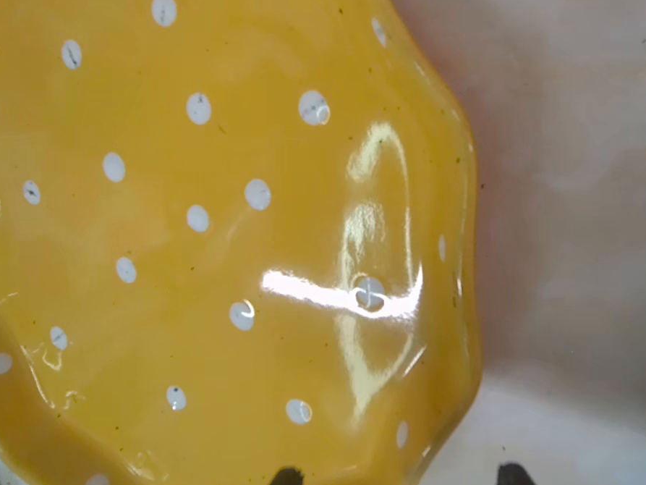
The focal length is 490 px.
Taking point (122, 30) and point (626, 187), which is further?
point (122, 30)

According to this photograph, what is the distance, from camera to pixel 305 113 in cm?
12.2

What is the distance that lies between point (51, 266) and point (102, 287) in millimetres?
20

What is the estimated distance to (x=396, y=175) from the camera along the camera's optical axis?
0.113 metres

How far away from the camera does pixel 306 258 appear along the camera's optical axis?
0.432ft

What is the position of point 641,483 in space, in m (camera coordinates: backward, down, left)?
(-0.116, 0.057, -0.082)

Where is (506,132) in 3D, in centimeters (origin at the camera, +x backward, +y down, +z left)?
(-11.1, -2.5, -4.5)

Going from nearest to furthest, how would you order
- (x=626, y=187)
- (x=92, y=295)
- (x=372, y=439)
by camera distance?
(x=626, y=187), (x=372, y=439), (x=92, y=295)

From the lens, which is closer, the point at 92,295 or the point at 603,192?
the point at 603,192

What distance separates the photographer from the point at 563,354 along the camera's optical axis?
11.7cm

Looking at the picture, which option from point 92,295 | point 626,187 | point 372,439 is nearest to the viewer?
point 626,187

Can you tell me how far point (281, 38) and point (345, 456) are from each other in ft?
0.347

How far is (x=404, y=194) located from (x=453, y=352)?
0.121 ft

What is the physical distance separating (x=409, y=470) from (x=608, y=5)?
4.37 inches

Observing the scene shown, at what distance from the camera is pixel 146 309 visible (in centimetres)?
16.1

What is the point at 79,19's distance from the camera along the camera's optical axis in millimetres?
145

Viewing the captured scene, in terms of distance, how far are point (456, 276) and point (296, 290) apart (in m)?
0.046

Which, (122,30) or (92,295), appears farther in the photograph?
(92,295)

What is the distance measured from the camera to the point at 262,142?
0.130 metres

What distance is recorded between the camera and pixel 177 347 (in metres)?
0.158

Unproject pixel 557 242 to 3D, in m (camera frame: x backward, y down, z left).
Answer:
(-0.112, 0.000, -0.058)

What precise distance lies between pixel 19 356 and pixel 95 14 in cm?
11.1

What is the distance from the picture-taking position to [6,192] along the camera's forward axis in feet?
0.565
